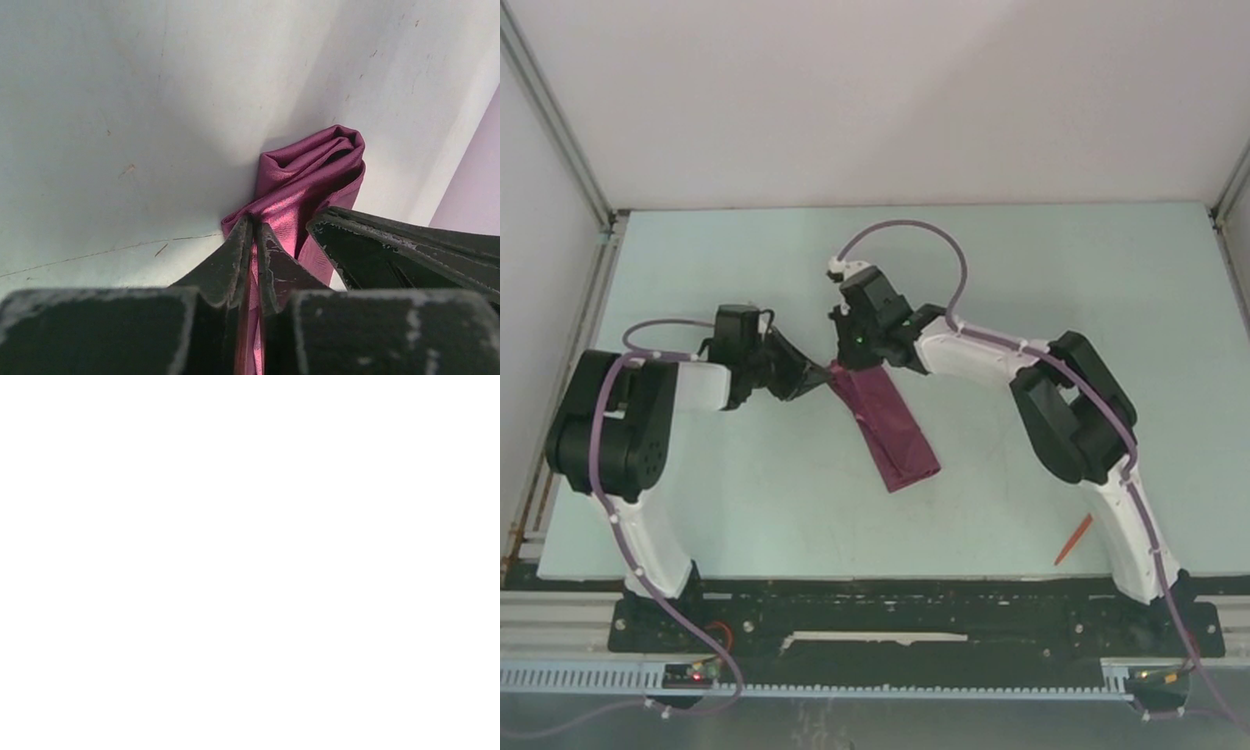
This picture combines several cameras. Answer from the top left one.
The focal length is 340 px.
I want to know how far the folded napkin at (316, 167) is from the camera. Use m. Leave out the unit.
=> 0.161
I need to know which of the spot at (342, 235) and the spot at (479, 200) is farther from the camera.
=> spot at (479, 200)
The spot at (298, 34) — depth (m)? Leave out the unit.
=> 0.132
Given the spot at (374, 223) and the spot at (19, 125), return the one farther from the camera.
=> spot at (374, 223)
